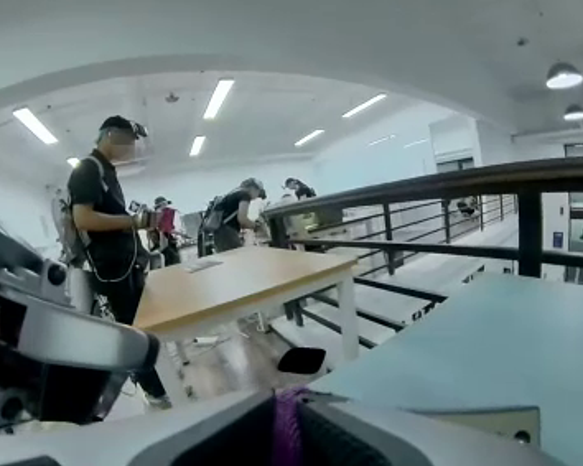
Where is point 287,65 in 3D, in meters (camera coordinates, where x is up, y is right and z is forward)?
(1.406, -0.027, 1.923)

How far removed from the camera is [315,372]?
1012 millimetres

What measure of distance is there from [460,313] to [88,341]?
0.51 meters

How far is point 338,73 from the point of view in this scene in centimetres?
218.2

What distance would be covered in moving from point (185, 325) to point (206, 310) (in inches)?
2.99

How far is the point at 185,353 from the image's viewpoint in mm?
1832

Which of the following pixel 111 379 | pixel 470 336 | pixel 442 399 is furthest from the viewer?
pixel 470 336

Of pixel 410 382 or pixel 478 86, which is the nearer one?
pixel 410 382

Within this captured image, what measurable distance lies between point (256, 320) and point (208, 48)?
2.27m

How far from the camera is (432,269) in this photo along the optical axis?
2.61 meters

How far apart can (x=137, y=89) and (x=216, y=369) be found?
432.2 cm

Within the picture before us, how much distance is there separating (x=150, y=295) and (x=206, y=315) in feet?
1.36

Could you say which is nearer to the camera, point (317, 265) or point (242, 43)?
point (317, 265)

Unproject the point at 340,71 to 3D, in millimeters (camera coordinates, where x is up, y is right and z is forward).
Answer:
(1520, 453, 2162)

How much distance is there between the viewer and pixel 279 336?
1.88m

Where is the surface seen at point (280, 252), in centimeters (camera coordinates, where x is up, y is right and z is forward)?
(-11.0, -6.0, 139.1)

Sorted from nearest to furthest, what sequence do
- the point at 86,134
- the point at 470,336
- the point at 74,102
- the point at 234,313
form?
the point at 470,336 → the point at 234,313 → the point at 74,102 → the point at 86,134

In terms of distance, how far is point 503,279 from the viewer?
47.6 cm

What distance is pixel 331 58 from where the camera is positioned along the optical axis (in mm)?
2029

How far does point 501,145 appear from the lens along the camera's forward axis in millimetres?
4462

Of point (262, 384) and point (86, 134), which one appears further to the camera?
point (86, 134)

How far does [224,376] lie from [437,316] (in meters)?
1.53

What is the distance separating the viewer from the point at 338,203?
115.7cm
